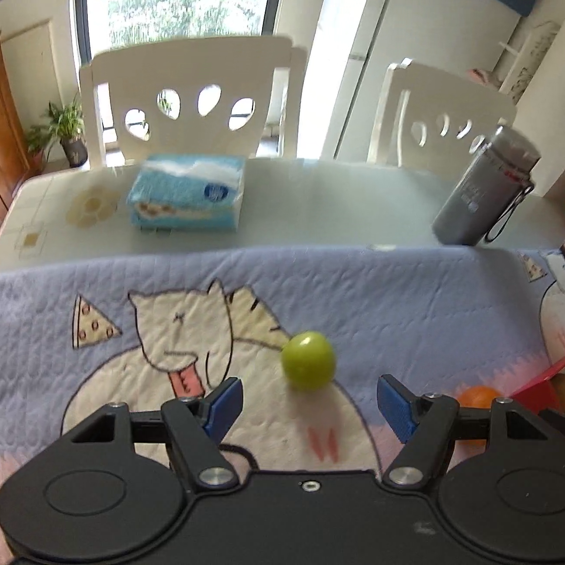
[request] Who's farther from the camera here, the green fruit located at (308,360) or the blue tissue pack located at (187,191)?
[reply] the blue tissue pack
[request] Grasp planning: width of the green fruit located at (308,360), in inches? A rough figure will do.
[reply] 2 in
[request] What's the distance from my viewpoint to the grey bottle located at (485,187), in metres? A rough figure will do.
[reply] 0.34 m
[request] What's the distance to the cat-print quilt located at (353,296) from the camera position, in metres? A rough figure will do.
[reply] 0.33 m
